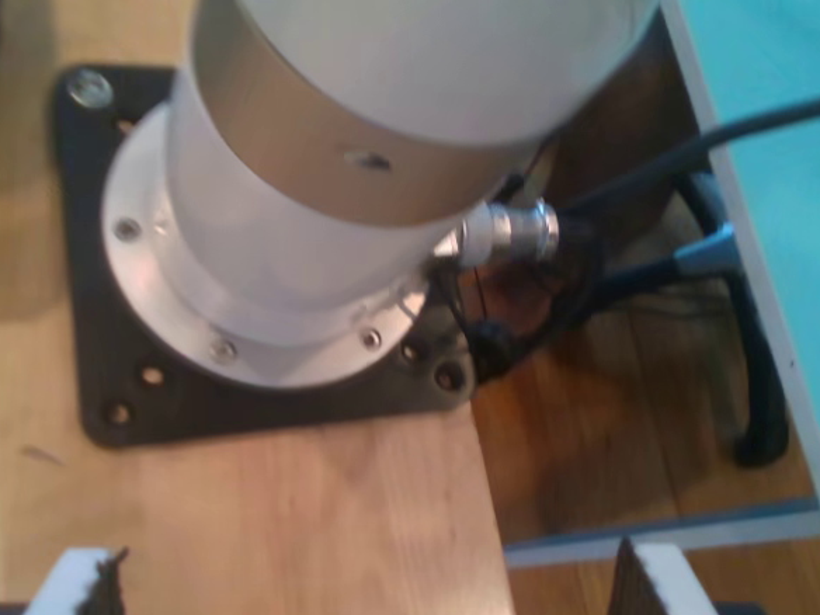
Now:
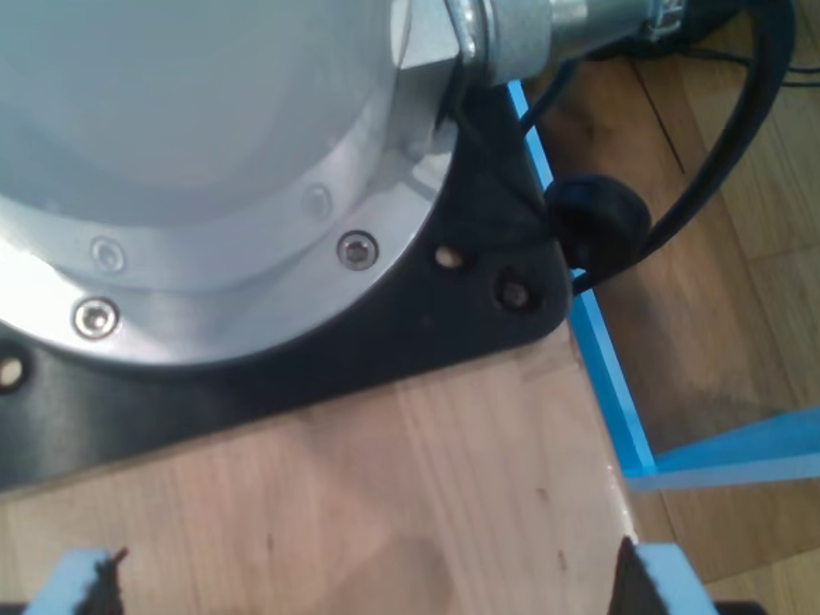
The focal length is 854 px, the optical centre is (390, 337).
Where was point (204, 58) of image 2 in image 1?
moved
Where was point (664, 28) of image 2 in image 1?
[544, 255]
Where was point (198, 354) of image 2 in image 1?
[274, 382]
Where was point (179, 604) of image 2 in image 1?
[234, 529]
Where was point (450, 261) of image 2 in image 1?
[410, 354]
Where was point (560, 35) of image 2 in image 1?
[496, 249]
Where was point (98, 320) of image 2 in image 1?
[224, 354]
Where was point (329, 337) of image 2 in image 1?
[352, 384]
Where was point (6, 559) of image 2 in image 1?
[135, 487]
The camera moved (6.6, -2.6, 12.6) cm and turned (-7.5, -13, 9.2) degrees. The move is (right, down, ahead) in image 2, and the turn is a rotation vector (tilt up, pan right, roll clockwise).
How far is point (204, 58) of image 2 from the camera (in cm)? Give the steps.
In image 1: it moved, so can't triangulate
Depth by eye ≈ 7.8 cm
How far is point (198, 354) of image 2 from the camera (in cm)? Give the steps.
In image 1: (274, 382)
Lens distortion: small
With the camera's turn undone = (274, 382) rotated by (7.5, 13, -9.2) degrees = (468, 272)
Shift in x = 468 − 198 = 270 px
Pixels from centre = 468 − 390 = 78 px
Depth = (focal length × move right − pixels from centre × move ahead) / shift = (854 × 6.6 − 78 × 12.6) / 270 = (5636.4 − 982.8) / 270 = 4653.6 / 270 = 17.2 cm
